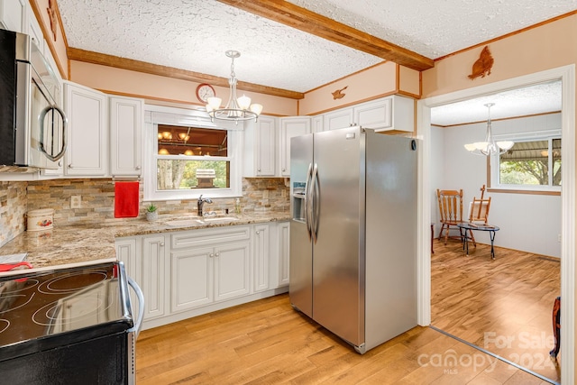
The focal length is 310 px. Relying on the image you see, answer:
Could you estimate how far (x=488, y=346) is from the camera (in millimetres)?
2416

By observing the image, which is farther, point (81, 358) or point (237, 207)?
point (237, 207)

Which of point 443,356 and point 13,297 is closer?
point 13,297

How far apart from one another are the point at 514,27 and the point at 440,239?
4.76 meters

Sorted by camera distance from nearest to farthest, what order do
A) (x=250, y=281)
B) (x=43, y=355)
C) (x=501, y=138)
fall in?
(x=43, y=355)
(x=250, y=281)
(x=501, y=138)

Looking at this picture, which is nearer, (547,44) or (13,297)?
(13,297)

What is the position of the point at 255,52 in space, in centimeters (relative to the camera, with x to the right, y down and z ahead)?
(-28, -117, 257)

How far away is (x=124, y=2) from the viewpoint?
186 cm

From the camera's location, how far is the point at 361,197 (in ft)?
7.43

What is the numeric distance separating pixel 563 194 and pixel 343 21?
1815mm

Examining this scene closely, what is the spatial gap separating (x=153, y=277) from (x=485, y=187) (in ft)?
18.7

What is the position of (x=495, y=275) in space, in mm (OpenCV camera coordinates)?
(2773, 1112, 4102)

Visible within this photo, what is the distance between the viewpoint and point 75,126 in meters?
2.32

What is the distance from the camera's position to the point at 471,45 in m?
2.38

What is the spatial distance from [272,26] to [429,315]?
2.74 metres

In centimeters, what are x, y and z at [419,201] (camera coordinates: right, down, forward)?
(117, 8, 274)

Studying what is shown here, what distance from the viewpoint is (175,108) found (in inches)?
124

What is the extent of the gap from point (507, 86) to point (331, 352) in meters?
2.35

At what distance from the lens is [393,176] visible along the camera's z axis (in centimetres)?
248

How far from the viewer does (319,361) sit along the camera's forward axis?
7.34 feet

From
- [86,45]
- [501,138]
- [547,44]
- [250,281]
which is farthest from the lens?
[501,138]

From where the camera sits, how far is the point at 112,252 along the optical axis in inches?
70.6

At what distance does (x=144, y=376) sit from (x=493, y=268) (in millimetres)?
4578
